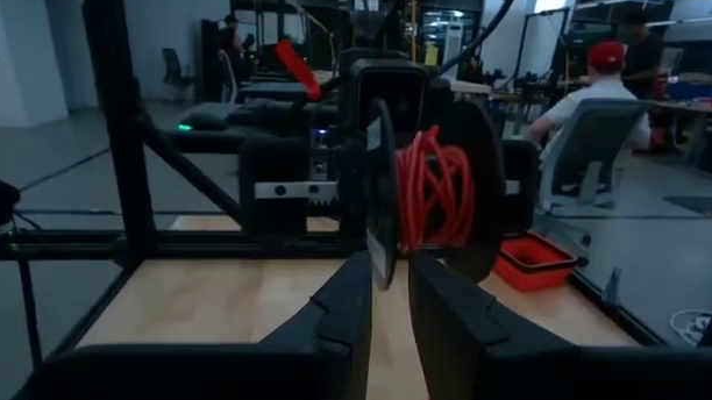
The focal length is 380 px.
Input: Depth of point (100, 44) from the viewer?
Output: 50.9 cm
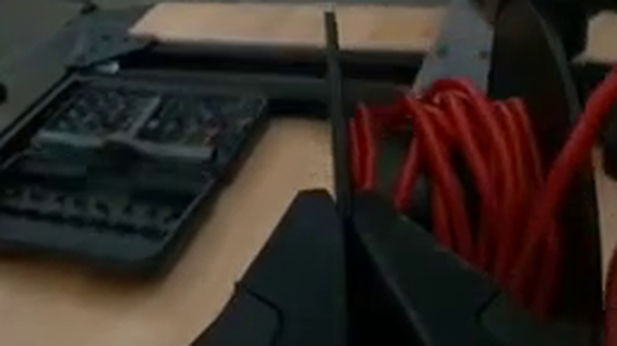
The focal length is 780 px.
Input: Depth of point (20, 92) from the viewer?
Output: 226.7 cm
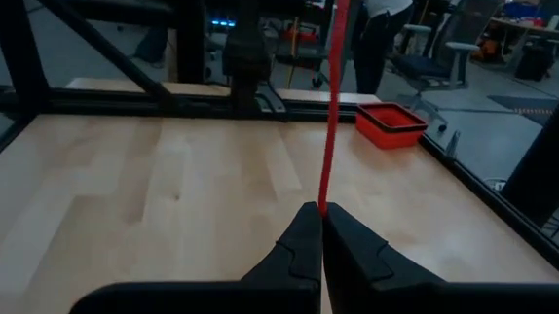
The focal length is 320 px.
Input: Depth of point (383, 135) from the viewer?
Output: 59.9 cm
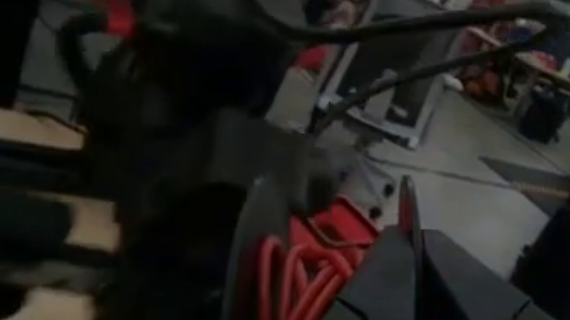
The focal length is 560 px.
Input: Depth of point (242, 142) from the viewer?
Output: 24.0 cm
